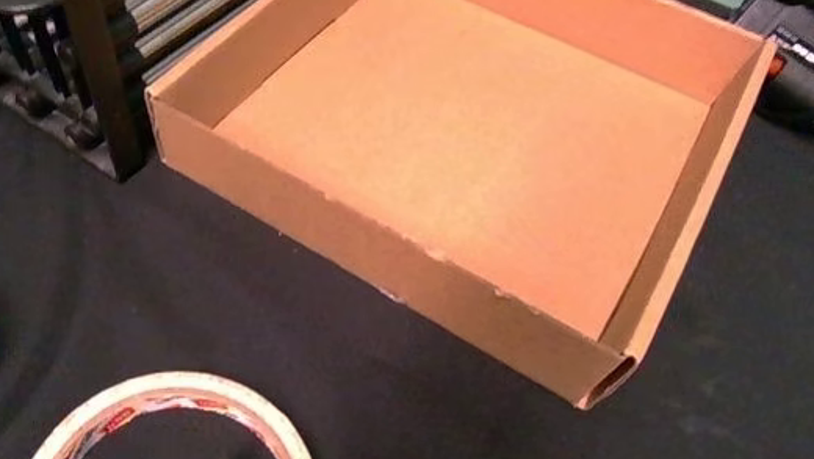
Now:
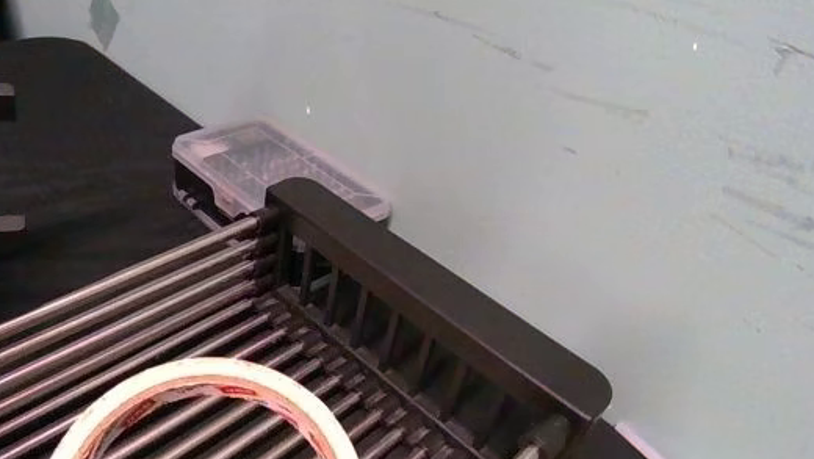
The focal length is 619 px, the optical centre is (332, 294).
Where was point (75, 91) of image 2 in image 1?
out of view
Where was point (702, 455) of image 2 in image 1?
out of view
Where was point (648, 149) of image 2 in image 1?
out of view
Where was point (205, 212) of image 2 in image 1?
out of view
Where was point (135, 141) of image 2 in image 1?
out of view
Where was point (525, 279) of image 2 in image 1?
out of view
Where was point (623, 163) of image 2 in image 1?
out of view
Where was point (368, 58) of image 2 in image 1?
out of view
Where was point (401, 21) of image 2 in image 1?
out of view
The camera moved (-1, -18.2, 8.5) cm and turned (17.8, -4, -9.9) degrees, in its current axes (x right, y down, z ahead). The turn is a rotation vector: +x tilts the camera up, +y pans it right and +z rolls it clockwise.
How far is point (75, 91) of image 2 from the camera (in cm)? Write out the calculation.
Same point in image 1: out of view, so can't triangulate
Estimated depth ≈ 61.9 cm
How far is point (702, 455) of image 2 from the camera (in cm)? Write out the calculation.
Same point in image 1: out of view, so can't triangulate
Estimated depth ≈ 32.4 cm
